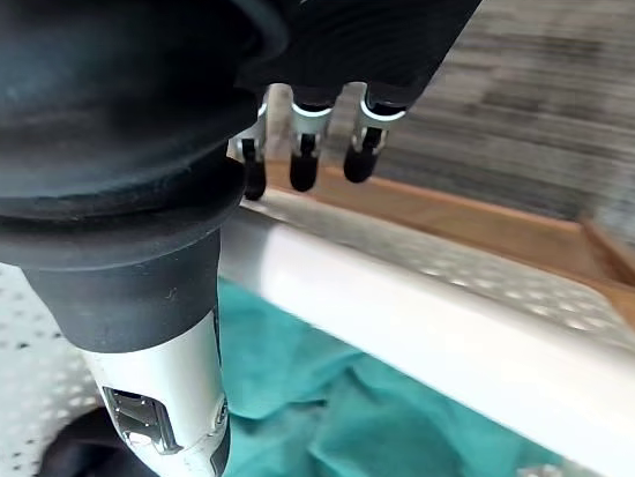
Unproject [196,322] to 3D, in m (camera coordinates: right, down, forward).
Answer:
(-0.027, 0.019, 0.077)

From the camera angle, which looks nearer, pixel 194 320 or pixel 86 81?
pixel 86 81

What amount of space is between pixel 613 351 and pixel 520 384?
2.0cm

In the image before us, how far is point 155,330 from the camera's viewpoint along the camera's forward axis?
70 millimetres

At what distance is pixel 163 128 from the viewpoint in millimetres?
46

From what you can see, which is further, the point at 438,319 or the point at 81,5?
the point at 438,319

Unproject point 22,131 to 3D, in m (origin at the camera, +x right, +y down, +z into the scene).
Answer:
(-0.036, -0.013, 0.041)

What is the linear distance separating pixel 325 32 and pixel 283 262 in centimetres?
5.9

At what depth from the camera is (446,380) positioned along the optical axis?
0.091 metres

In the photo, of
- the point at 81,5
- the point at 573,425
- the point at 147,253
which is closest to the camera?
the point at 81,5

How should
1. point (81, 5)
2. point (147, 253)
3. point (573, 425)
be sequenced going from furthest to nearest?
1. point (573, 425)
2. point (147, 253)
3. point (81, 5)

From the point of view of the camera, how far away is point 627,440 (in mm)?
74

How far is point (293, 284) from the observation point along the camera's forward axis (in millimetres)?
101

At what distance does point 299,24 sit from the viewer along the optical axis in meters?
0.074

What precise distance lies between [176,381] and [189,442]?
0.90 inches

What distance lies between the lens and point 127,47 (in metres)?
0.039

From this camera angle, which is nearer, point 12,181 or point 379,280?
point 12,181

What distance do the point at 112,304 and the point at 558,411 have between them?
3.77 inches

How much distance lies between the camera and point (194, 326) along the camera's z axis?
0.076 metres

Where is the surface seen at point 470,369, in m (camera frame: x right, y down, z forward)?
(0.036, 0.031, 0.084)

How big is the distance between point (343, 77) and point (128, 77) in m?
0.074

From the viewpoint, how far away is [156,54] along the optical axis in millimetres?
42

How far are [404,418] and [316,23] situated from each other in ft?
0.528
